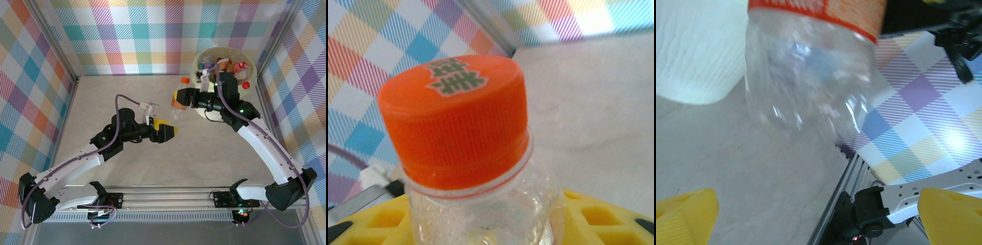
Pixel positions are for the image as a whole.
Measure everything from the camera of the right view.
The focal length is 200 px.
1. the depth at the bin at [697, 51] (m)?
I'd say 0.302 meters.
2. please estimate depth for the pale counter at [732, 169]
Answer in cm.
The camera is 39.1 centimeters from the pale counter at [732, 169].
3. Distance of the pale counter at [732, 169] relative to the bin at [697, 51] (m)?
~0.220 meters
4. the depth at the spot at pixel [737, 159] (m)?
Close to 0.410 meters.
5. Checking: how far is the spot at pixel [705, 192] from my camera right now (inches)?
I'd say 3.3 inches.
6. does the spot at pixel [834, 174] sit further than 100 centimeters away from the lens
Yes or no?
No
